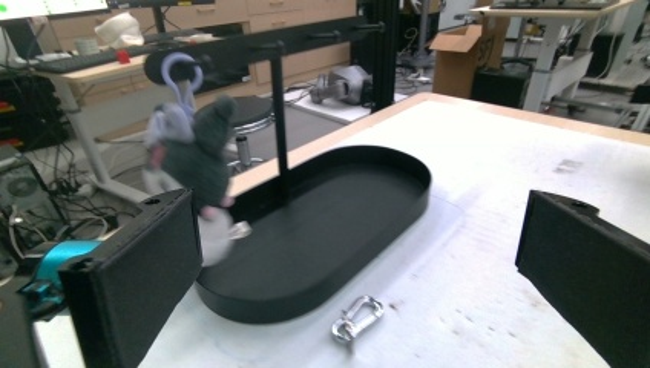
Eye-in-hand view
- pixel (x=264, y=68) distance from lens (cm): 291.7
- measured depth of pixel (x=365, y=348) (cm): 24.3
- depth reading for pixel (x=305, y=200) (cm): 40.8
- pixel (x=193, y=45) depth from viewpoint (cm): 24.8
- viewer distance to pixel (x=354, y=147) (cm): 46.6
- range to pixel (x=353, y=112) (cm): 241.1
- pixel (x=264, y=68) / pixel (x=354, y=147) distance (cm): 269.8
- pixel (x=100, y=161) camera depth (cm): 159.9
